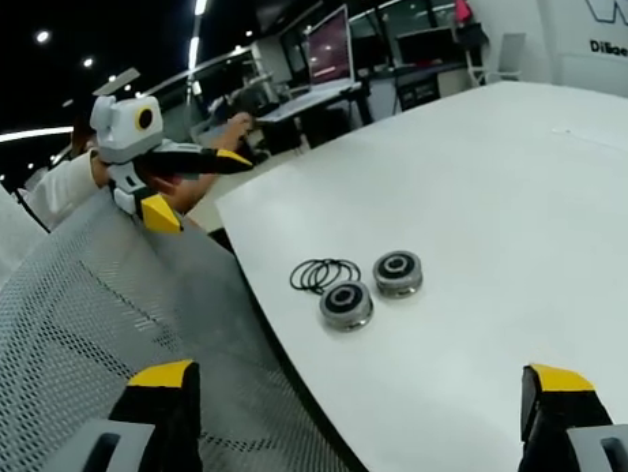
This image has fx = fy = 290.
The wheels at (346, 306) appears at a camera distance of 8.4 inches.
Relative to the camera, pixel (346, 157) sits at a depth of 21.8 inches.
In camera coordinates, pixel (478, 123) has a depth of 20.0 inches.
